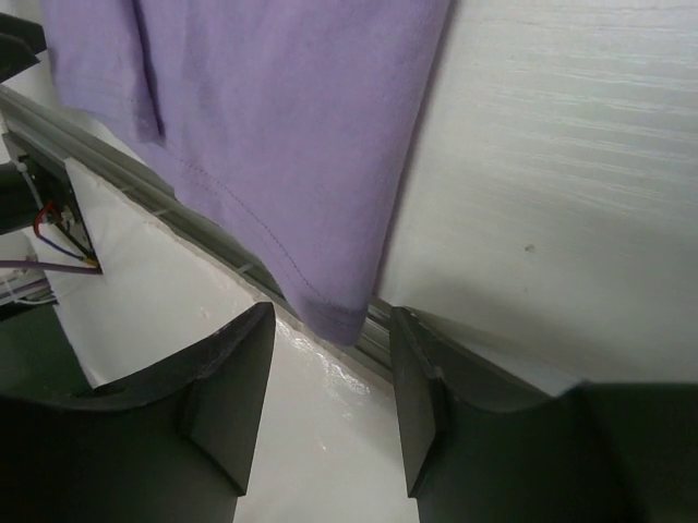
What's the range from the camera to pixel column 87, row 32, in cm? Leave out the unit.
20.8

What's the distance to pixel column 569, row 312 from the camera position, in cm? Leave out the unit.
10.3

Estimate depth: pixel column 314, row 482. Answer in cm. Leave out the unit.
25.7

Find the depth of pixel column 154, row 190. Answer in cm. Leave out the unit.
24.9

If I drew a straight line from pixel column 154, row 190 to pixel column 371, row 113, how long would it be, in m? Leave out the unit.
0.182

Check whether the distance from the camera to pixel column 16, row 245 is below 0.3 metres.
no

